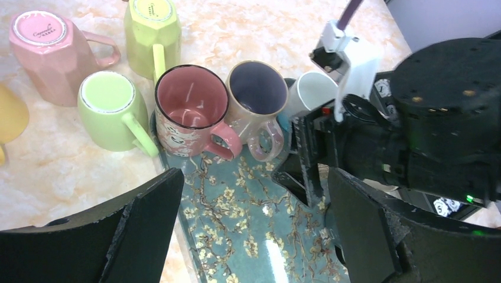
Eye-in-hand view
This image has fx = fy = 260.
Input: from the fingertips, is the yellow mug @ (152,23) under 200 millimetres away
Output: no
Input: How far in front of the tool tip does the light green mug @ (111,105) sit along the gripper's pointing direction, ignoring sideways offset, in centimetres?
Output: The light green mug @ (111,105): 13.5 centimetres.
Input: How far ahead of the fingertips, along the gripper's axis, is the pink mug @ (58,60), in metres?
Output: Estimated 0.177 metres.
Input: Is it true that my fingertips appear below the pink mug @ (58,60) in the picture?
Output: Yes.
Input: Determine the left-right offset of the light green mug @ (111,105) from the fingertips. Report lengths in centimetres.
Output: My estimate is 16.2 centimetres left.
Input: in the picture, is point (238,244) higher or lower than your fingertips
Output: Point (238,244) is lower in the picture.
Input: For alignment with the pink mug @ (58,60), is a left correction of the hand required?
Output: yes
